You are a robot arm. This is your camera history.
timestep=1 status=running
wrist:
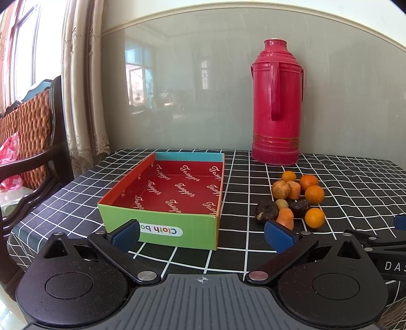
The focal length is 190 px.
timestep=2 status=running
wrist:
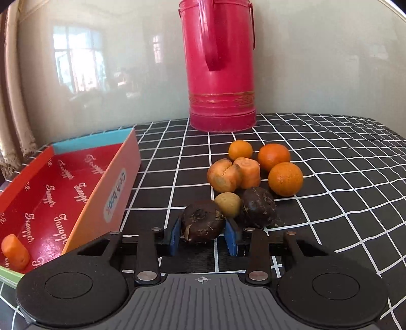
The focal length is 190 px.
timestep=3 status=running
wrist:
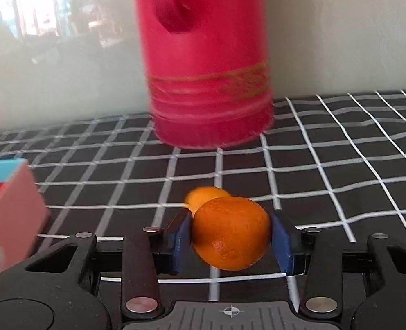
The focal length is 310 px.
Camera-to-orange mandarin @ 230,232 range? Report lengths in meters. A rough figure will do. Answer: ~0.13 m
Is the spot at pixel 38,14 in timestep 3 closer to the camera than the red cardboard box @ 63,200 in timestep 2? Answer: No
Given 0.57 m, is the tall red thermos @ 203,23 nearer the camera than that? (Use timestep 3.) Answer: Yes
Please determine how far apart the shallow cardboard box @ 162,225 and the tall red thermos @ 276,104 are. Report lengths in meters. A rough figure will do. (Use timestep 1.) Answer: ~0.37 m
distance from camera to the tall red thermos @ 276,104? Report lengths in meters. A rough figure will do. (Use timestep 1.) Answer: ~0.40 m
